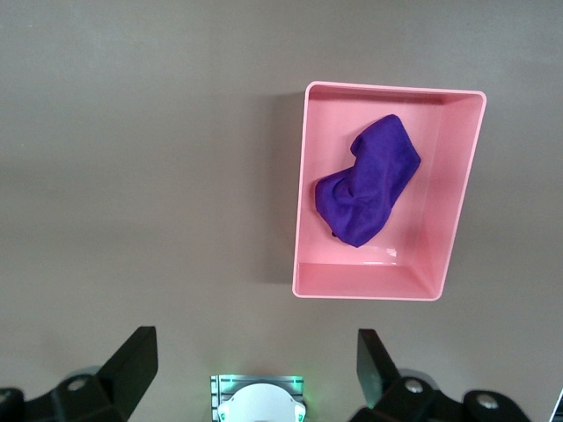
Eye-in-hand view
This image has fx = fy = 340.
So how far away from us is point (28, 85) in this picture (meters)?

0.519m

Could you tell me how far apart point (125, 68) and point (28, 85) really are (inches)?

6.1in

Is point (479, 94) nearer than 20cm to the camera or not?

no

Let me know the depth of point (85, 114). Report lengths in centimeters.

53.4cm

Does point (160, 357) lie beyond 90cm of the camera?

no

